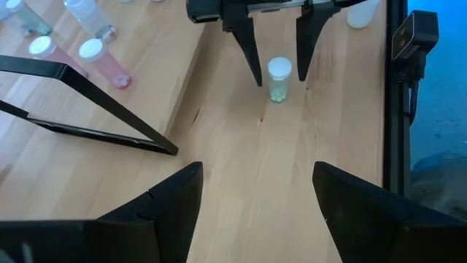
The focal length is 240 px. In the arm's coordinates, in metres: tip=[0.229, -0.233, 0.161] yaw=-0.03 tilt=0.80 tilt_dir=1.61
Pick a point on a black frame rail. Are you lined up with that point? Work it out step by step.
Black frame rail: at (31, 66)
Spot straight below the gripper: (256, 217)
Offset right in the image ≈ -0.139 m
Offset up in the image ≈ 0.071 m
Image right, in the arm's axes = (cos(yaw), sin(yaw)) = (cos(-0.03), sin(-0.03)) = (1.000, -0.030)
Image up, in the arm's axes = (-sin(yaw), cos(yaw)) = (0.030, 1.000)
Move = offset right · image right + offset up · image up = -0.139 · (1.000, -0.030) + 0.071 · (0.030, 1.000) = (-0.137, 0.075) m
Goal = tip + move = (0.229, -0.233) + (-0.137, 0.075) = (0.092, -0.158) m
Distance to move = √((-0.137)² + 0.075²) = 0.156 m
Lined up (within 0.02 m)? 0.156 ≥ 0.02, so no
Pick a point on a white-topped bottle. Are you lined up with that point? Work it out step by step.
White-topped bottle: at (95, 54)
Spot straight below the gripper: (256, 217)
Offset right in the image ≈ -0.165 m
Offset up in the image ≈ 0.151 m
Image right, in the arm's axes = (cos(yaw), sin(yaw)) = (cos(-0.03), sin(-0.03)) = (1.000, -0.030)
Image up, in the arm's axes = (-sin(yaw), cos(yaw)) = (0.030, 1.000)
Move = offset right · image right + offset up · image up = -0.165 · (1.000, -0.030) + 0.151 · (0.030, 1.000) = (-0.160, 0.156) m
Goal = tip + move = (0.229, -0.233) + (-0.160, 0.156) = (0.069, -0.077) m
Distance to move = √((-0.160)² + 0.156²) = 0.223 m
Lined up (within 0.02 m)? 0.223 ≥ 0.02, so no
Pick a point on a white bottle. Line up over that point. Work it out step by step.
White bottle: at (95, 17)
Spot straight below the gripper: (256, 217)
Offset right in the image ≈ -0.205 m
Offset up in the image ≈ 0.243 m
Image right, in the arm's axes = (cos(yaw), sin(yaw)) = (cos(-0.03), sin(-0.03)) = (1.000, -0.030)
Image up, in the arm's axes = (-sin(yaw), cos(yaw)) = (0.030, 1.000)
Move = offset right · image right + offset up · image up = -0.205 · (1.000, -0.030) + 0.243 · (0.030, 1.000) = (-0.198, 0.249) m
Goal = tip + move = (0.229, -0.233) + (-0.198, 0.249) = (0.031, 0.016) m
Distance to move = √((-0.198)² + 0.249²) = 0.318 m
Lined up already (within 0.02 m)? 0.318 ≥ 0.02, so no
